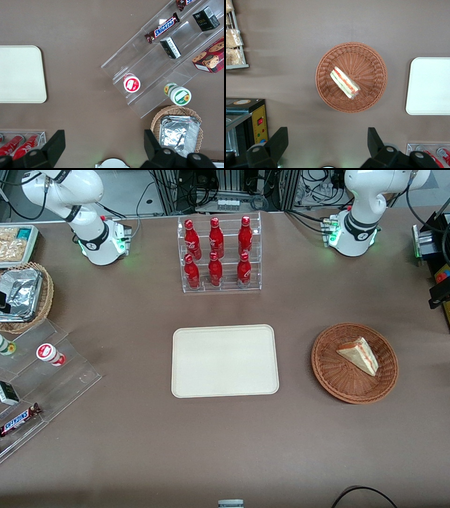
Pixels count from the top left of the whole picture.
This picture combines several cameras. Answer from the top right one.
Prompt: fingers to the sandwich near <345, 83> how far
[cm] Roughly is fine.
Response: 36 cm

